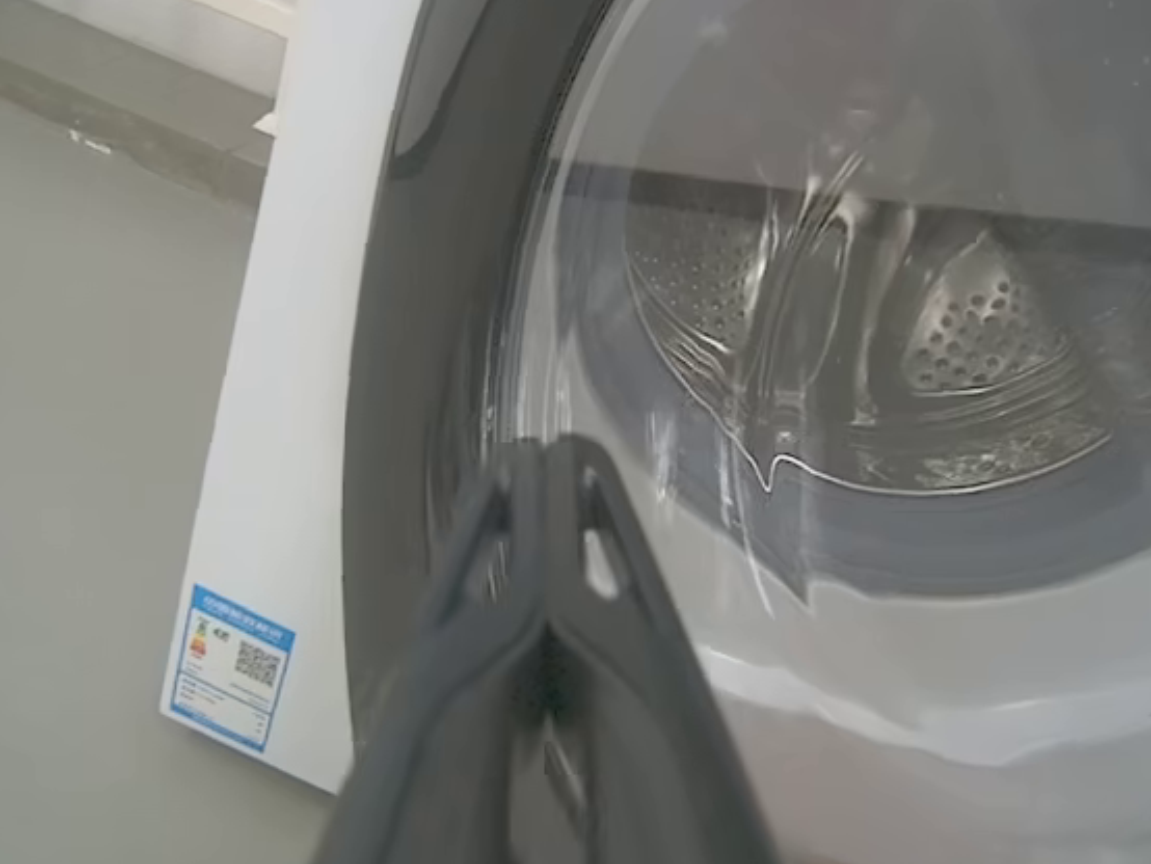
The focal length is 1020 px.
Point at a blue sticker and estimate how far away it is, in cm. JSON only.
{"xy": [233, 661], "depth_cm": 60.2}
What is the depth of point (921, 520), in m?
0.501
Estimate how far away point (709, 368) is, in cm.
50.5
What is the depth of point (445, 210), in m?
0.433
